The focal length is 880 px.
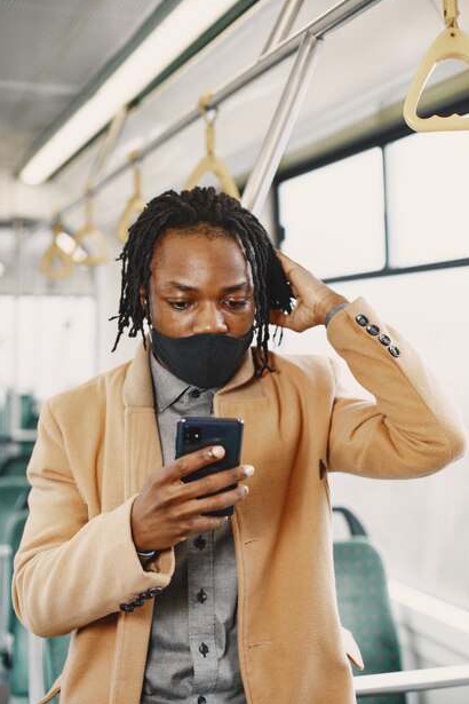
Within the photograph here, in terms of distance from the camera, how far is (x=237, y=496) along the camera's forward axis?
1.18 meters

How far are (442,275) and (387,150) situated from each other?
52 centimetres

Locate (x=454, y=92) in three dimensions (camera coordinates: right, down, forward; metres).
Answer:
(0.68, -0.80, 2.72)

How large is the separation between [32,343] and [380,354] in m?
5.30

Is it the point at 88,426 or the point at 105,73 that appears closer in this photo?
the point at 88,426

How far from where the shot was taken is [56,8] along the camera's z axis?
3.54m

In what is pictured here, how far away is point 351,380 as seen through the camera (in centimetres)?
355

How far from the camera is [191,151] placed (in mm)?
4459

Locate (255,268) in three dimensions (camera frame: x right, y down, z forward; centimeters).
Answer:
(3, -14, 144)

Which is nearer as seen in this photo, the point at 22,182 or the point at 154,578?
the point at 154,578

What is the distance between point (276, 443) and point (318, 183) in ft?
8.28

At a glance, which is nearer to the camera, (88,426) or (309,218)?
(88,426)

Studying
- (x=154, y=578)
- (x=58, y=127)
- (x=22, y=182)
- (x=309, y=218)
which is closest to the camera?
(x=154, y=578)

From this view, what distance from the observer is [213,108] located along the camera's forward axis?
2.34 metres

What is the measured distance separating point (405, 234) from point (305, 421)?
1.77m

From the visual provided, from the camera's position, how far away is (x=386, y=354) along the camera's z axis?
54.2 inches

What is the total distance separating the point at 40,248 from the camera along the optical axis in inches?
279

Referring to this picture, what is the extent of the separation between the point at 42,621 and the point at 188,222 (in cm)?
66

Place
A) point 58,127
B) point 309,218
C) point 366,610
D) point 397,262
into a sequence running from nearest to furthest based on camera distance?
point 366,610
point 397,262
point 309,218
point 58,127

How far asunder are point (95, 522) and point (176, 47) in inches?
95.4

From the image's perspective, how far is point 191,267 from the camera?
1.37 m

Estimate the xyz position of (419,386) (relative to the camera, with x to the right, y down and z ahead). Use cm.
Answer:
(28, 5, 136)

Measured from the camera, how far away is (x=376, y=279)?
3.28 m
